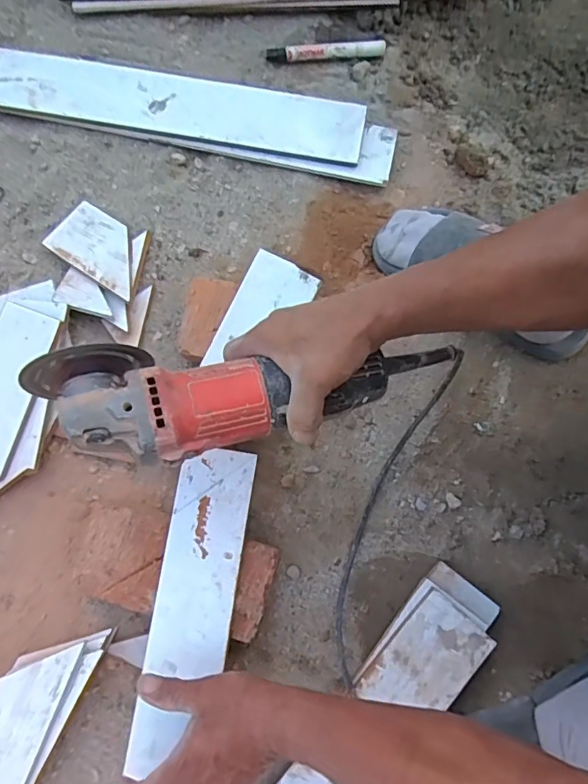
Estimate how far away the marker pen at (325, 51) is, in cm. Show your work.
Edges: (265, 56), (386, 48)
Actual size across the line of sight ≈ 14.8 cm
Size in the image = sqrt((386 - 265)^2 + (56 - 48)^2) = 121 px
Focal length ≈ 510 px
Depth = focal length * actual size / size in the image = 510 * 14.8 / 121 = 62.4 cm
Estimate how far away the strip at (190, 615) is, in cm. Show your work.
Edges: (217, 449), (156, 767)
Actual size across the line of sight ≈ 30.4 cm
Size in the image = sqrt((217 - 156)^2 + (767 - 449)^2) = 324 px
Depth = focal length * actual size / size in the image = 510 * 30.4 / 324 = 47.9 cm
